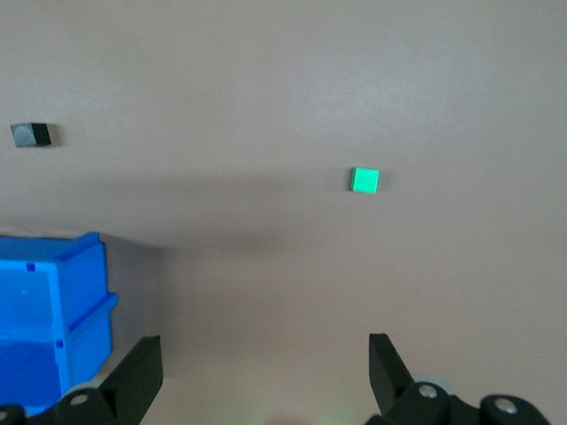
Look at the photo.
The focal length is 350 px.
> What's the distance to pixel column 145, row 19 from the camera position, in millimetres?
Approx. 542 mm
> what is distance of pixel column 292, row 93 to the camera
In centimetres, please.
Approx. 54.9 cm
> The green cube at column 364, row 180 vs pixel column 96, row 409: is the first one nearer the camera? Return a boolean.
False
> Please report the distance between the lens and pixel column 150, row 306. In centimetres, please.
Approx. 65.0 cm
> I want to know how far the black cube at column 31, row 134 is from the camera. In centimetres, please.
Approx. 55.1 cm
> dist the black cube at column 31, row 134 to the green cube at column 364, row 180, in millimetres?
Approx. 523 mm
